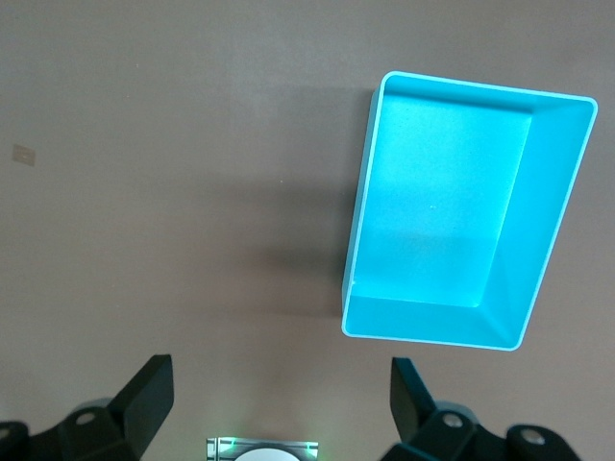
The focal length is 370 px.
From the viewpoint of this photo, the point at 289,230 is 54.1 cm away.
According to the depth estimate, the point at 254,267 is 55.6 cm from the camera.
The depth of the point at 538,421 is 64.8 cm.
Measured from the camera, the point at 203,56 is 47.1 cm away.
